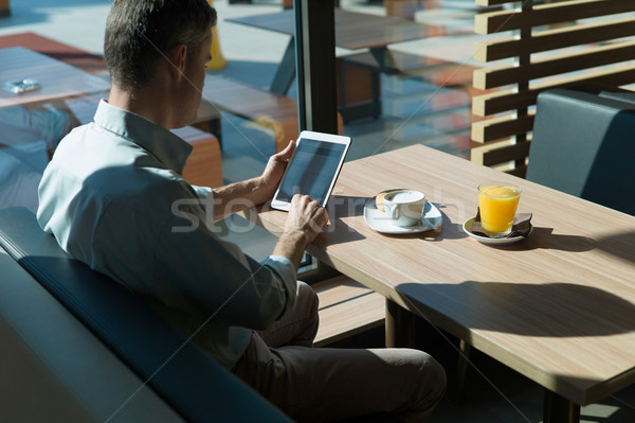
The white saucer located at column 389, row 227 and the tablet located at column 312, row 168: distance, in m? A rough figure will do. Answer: 0.3 metres
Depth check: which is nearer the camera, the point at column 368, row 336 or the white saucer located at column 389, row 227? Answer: the white saucer located at column 389, row 227
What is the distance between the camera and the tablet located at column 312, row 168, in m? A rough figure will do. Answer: 2.4 metres
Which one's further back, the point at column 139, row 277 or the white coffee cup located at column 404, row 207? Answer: the white coffee cup located at column 404, row 207
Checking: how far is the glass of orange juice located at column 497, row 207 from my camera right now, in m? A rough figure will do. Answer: 2.2 metres
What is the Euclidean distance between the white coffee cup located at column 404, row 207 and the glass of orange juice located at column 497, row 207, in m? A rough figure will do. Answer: 0.2 metres
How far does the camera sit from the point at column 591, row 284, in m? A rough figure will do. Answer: 2.0 metres
